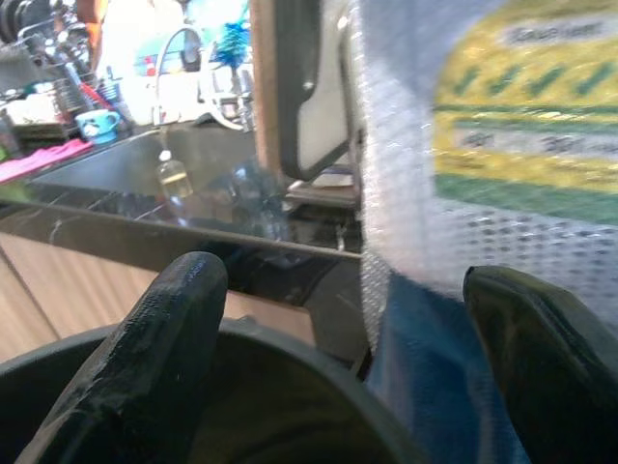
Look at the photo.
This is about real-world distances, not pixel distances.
The estimated distance from pixel (105,116) to pixel (312,310) is 35.6 inches.
The estimated distance from pixel (476,142) to pixel (591,333) is 4.7 inches.
The estimated distance from pixel (115,27) to pixel (310,258) is 38.9 inches.
From the look of it, pixel (539,189) is 6.5 inches from the camera.
The distance from the camera to pixel (310,258) is 17.7 inches.
The estimated depth of pixel (476,142) from the camera is 6.7 inches.
Seen from the camera, pixel (115,27) lies at a depth of 41.4 inches.
Pixel (591,333) sits 2.6 inches from the camera.
